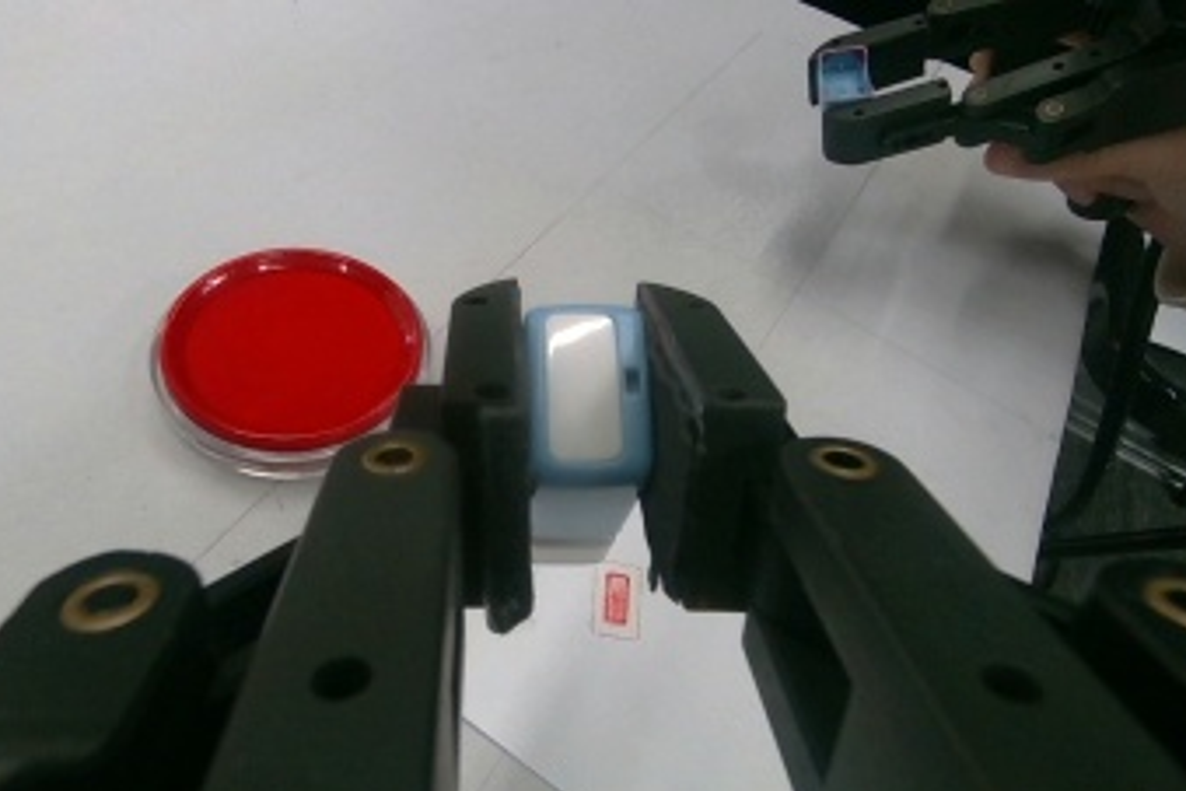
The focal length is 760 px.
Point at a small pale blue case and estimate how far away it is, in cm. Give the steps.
Position in the image: (582, 341)
Edges: (583, 305), (593, 483)
Apparent size = sqrt((593 - 583)^2 + (483 - 305)^2) = 178 px
Actual size ≈ 2.5 cm
Depth = focal length * actual size / apparent size = 760 * 2.5 / 178 = 10.7 cm
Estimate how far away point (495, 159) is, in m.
0.32
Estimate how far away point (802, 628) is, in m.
0.08
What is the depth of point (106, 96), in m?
0.30
